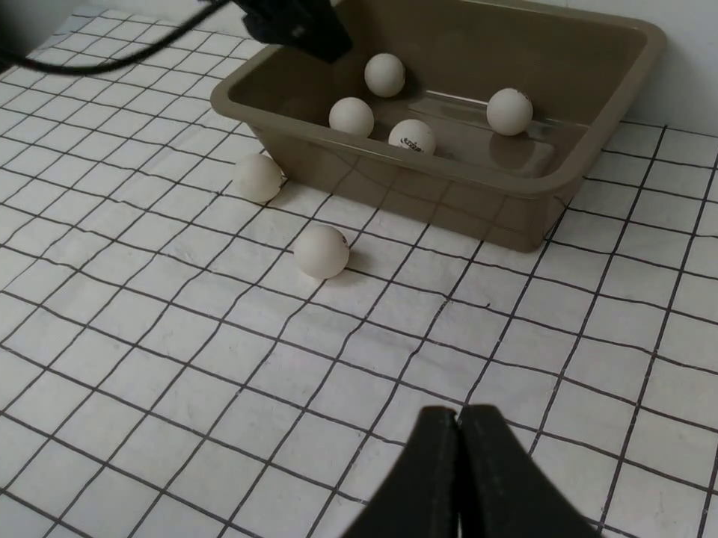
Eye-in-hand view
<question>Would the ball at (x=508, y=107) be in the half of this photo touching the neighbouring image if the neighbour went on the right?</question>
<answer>Yes</answer>
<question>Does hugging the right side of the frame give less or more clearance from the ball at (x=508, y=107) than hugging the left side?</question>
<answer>Less</answer>
